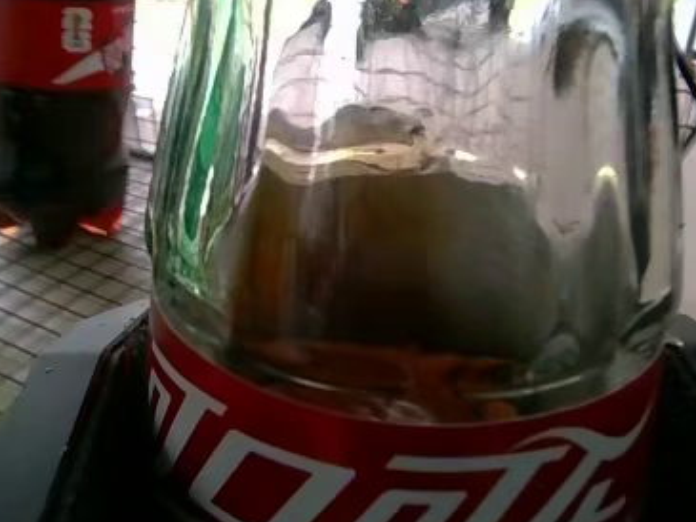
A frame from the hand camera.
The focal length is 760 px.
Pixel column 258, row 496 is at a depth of 6.1cm.
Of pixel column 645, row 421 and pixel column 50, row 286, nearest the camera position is pixel column 645, row 421.
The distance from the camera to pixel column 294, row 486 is 6.0cm.
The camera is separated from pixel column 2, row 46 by 25.4cm.
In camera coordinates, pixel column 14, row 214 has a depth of 28.8cm.
